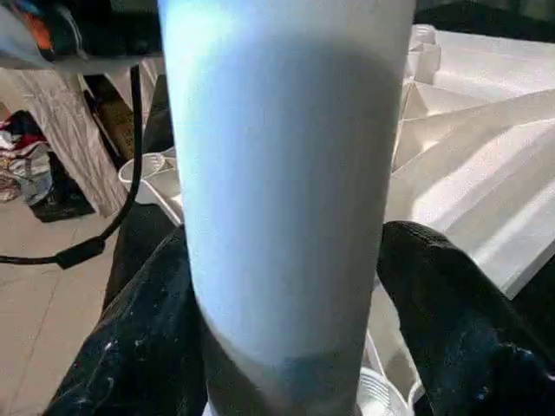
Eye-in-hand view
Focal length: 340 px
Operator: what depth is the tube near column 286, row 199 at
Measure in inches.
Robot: 2.2 inches
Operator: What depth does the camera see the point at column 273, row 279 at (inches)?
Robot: 2.4 inches
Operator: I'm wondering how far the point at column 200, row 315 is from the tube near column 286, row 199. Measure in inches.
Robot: 1.4 inches
